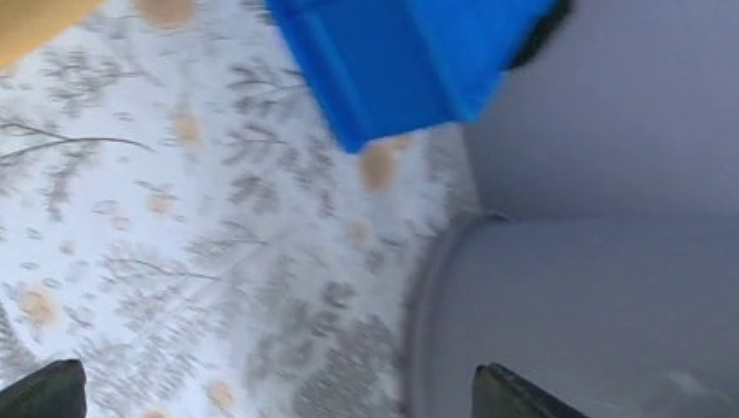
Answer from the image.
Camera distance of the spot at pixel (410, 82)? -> Approx. 16.4 in.
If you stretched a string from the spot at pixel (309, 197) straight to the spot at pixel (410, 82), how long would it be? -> Approx. 3.4 in.
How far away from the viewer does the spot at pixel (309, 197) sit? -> Approx. 17.2 in.
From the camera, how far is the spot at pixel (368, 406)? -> Approx. 18.1 in.
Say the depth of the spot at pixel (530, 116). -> Approx. 25.2 in.
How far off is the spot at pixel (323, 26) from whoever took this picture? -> Approx. 16.4 in.
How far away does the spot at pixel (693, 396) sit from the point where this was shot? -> Approx. 16.1 in.
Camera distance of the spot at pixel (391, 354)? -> Approx. 19.1 in.
